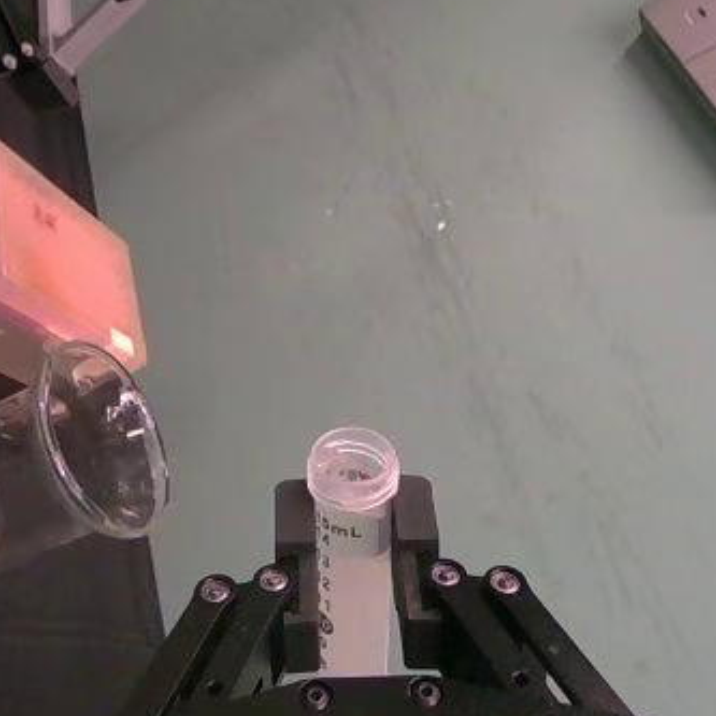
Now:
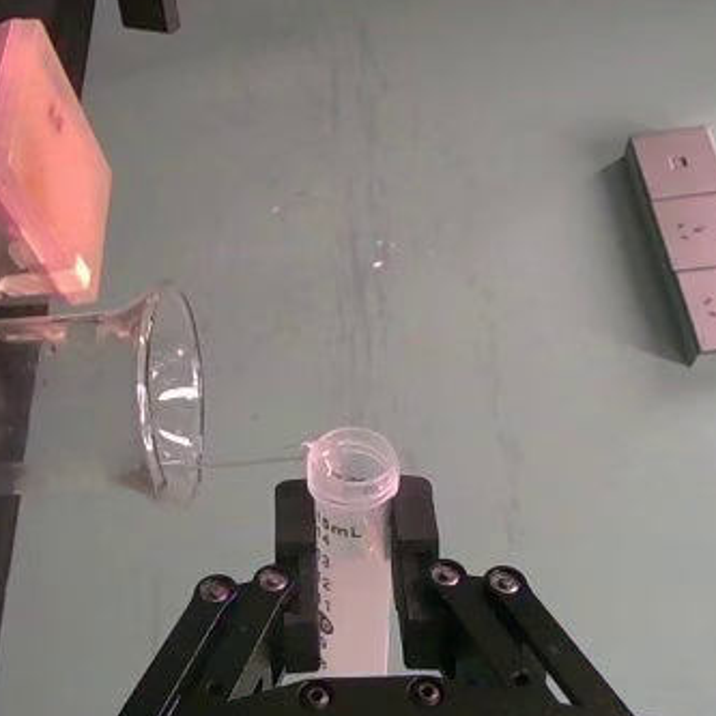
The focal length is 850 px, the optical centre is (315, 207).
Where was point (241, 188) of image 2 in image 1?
[291, 202]
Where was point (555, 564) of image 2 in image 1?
[711, 450]
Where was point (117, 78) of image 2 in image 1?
[146, 146]
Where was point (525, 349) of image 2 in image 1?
[610, 253]
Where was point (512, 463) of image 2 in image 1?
[635, 367]
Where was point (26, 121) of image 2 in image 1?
[15, 230]
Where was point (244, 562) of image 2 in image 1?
hidden
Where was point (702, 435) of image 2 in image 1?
out of view
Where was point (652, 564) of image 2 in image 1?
out of view
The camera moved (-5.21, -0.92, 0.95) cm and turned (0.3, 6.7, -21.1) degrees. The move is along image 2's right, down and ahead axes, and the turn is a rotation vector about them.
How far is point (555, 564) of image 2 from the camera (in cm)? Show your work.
Match in image 1: (711, 450)
Lens distortion: small
Without the rotation = (711, 450) rotated by (-0.3, -6.7, 21.1) degrees = (490, 549)
Shift in x = 490 − 555 = -65 px
Pixels from centre = 490 − 315 = 175 px
Depth = (focal length × move right − pixels from centre × move ahead) / shift = (850 × (-5.21) − 175 × 0.95) / (-65) = (-4428.5 − 166.25) / (-65) = -4594.75 / (-65) = 70.7 cm
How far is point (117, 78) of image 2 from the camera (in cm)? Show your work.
Match in image 1: (146, 146)
Lens distortion: small
Without the rotation = (146, 146) rotated by (-0.3, -6.7, 21.1) degrees = (76, 72)
Shift in x = 76 − 117 = -41 px
Pixels from centre = 76 − 315 = -239 px
Depth = (focal length × move right − pixels from centre × move ahead) / shift = (850 × (-5.21) − (-239) × 0.95) / (-41) = (-4428.5 − (-227.05)) / (-41) = -4201.45 / (-41) = 102.5 cm
